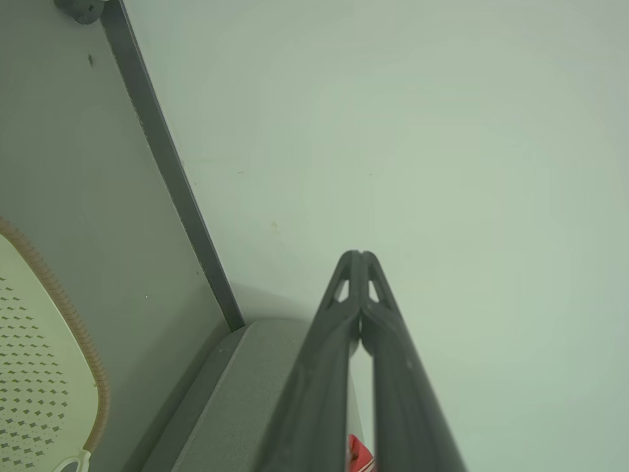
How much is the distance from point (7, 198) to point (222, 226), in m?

0.349 m

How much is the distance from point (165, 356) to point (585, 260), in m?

0.882 m

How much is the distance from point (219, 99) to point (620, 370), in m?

1.087 m

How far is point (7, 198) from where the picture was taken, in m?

0.434 m

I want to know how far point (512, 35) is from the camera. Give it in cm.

44.4 cm

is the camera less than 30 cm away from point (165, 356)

no

